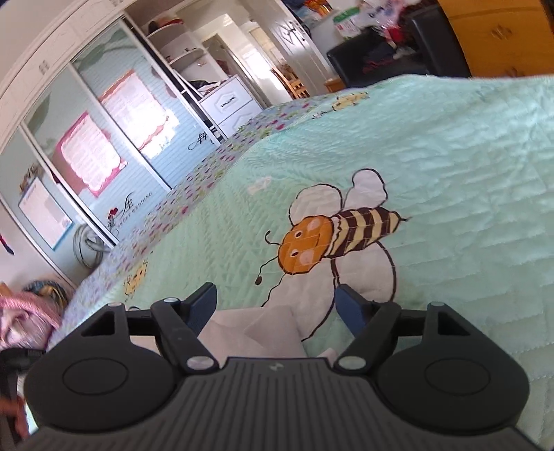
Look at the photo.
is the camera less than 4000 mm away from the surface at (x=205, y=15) Yes
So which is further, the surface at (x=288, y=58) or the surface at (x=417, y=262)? surface at (x=288, y=58)
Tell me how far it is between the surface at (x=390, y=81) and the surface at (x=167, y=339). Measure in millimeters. 499
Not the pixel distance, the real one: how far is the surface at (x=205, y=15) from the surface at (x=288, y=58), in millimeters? 1134
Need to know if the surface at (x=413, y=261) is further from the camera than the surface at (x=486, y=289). Yes
